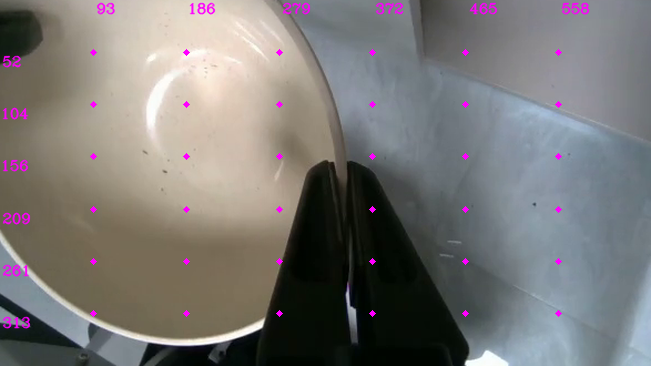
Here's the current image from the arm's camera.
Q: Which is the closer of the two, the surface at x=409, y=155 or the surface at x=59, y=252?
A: surface at x=59, y=252
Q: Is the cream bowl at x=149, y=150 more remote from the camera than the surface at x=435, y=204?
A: No
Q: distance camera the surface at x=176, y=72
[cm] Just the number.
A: 19.1
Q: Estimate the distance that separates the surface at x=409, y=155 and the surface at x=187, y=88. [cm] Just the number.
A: 50.7
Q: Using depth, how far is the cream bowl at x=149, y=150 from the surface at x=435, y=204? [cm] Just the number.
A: 52.6
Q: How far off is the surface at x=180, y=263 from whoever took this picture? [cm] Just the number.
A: 19.4
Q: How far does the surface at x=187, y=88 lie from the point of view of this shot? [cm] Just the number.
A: 19.4
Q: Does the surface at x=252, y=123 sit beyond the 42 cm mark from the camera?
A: No
